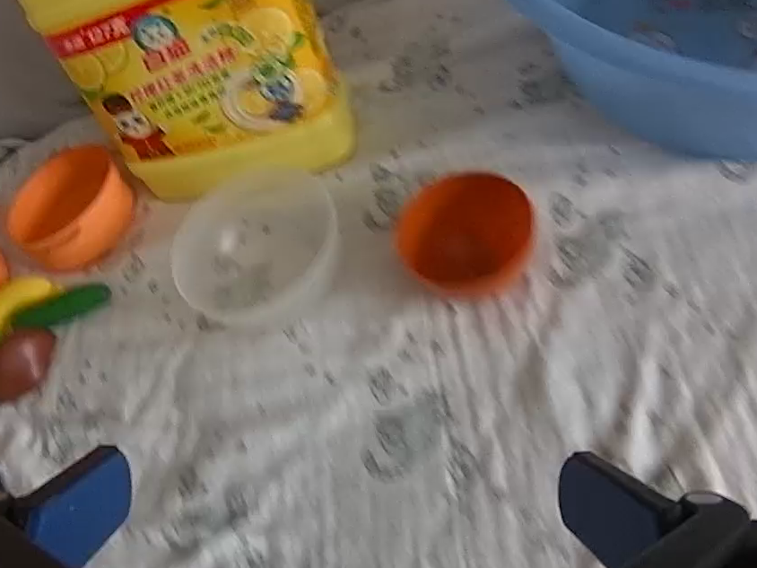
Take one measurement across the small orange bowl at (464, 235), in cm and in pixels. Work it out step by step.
Physical size ≈ 6.5 cm
Edges: (395, 234), (534, 234)
Size in the image = 534 - 395 = 139 px
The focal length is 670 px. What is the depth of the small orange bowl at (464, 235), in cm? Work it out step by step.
Distance = focal length × physical size / size in the image = 670 × 6.5 / 139 = 31.3 cm
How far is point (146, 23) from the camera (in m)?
0.316
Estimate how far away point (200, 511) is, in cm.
29.8
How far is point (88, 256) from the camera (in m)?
0.414
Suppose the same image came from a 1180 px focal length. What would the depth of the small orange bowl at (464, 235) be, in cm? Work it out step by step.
Distance = focal length × physical size / size in the image = 1180 × 6.5 / 139 = 55.2 cm
